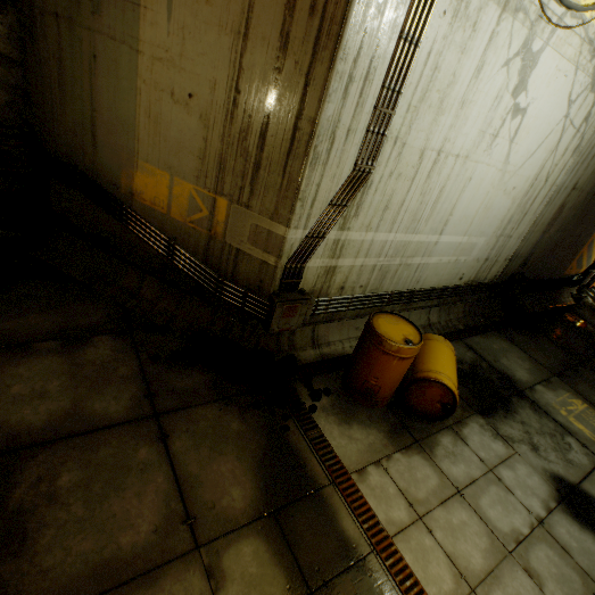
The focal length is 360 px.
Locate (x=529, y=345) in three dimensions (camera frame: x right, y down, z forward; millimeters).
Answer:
(5407, 1107, 8109)

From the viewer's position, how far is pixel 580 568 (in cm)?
393

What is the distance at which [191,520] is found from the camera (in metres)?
3.44

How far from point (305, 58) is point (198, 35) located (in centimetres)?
126

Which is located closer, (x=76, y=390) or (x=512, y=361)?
(x=76, y=390)

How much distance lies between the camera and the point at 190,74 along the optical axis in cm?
417

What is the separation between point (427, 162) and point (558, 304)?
29.4 ft

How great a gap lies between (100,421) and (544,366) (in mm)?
8167

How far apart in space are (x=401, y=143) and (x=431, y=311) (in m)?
4.03

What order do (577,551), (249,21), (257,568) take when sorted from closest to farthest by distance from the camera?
1. (257,568)
2. (249,21)
3. (577,551)

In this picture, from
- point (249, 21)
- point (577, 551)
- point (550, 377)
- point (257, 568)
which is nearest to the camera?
point (257, 568)

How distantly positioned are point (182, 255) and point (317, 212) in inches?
80.2

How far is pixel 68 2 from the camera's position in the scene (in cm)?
445

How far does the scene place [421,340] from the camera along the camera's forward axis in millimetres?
4754

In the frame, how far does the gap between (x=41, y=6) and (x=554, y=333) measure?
11575mm

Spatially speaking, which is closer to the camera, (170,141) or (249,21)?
(249,21)

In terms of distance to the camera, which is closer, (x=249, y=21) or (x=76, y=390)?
(x=249, y=21)

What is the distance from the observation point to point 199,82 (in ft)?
13.7

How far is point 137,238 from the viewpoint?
553 cm

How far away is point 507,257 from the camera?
7.84 m

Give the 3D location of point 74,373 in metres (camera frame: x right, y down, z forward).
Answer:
(-2.59, 0.89, 4.43)

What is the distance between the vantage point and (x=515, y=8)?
411 cm

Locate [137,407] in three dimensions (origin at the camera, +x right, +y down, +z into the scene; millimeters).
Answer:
(-1806, 1253, 4258)
